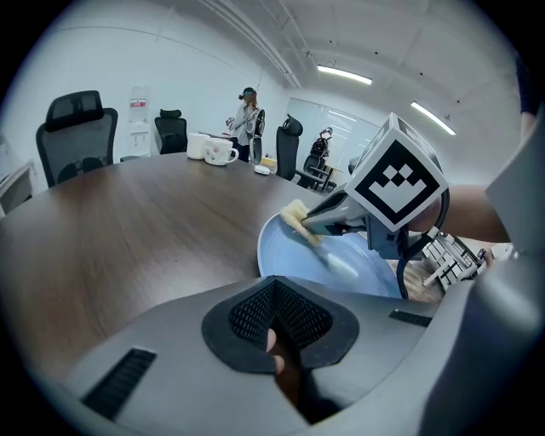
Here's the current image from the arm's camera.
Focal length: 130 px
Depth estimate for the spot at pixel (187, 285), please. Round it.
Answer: About 11 cm.
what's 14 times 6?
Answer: 14 times 6 is 84.
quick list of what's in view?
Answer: table, office chairs, mugs, blue dish, marker cube, grippers, a person standing, ceiling lights
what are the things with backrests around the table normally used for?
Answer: They're office chairs, used for sitting at a desk or table.
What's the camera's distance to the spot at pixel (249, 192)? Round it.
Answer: About 33 cm.
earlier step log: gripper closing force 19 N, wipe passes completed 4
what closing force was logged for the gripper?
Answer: The logged closing force was 19 N.
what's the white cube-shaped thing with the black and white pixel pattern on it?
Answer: a fiducial marker cube
